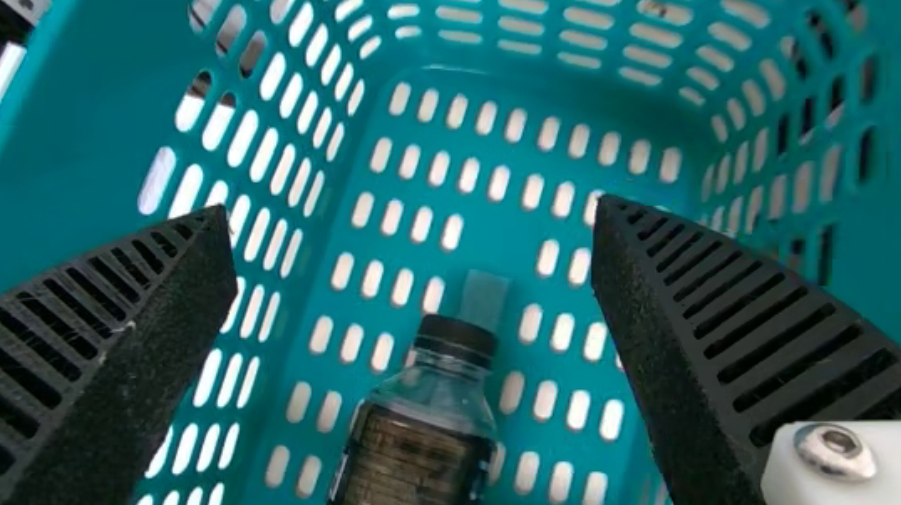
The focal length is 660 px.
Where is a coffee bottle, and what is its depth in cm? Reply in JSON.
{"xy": [402, 492], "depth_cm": 27.7}
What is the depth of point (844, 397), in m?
0.080
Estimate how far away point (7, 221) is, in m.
0.181
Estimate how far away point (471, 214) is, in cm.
37.8
